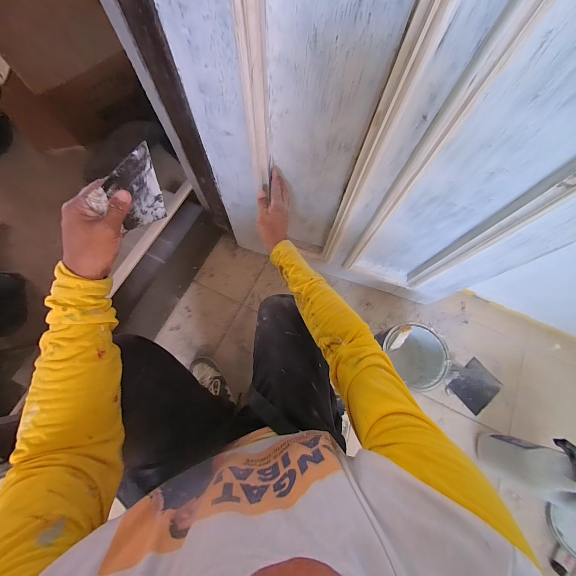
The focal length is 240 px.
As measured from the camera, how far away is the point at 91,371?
0.30m

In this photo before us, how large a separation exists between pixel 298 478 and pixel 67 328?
0.31 m

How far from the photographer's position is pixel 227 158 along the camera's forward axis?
49.2 centimetres

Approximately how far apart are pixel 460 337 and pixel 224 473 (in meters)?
0.85

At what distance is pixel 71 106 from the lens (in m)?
1.14

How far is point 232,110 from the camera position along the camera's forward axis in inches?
15.24

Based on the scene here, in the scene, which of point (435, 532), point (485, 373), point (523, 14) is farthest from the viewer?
point (485, 373)

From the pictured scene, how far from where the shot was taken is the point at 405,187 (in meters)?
0.40

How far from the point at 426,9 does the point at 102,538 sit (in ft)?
1.74

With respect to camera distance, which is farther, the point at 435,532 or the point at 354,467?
the point at 354,467

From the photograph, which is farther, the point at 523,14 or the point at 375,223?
the point at 375,223

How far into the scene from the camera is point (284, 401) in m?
0.45

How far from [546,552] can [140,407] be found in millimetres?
1120

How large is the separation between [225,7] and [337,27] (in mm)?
128

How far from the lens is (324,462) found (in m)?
0.24

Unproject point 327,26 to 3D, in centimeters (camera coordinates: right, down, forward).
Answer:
(4.4, -29.3, 27.3)

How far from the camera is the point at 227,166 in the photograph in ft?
1.69

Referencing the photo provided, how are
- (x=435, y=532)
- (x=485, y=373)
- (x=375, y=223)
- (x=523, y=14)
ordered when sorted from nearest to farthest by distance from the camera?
1. (x=435, y=532)
2. (x=523, y=14)
3. (x=375, y=223)
4. (x=485, y=373)

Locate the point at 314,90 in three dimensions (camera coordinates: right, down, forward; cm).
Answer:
(3.7, -27.5, 33.9)

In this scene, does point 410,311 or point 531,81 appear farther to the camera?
point 410,311

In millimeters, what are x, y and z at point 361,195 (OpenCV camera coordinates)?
(138, -173, 456)

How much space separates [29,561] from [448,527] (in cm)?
30.4

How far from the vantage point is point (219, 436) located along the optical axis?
55.6 cm
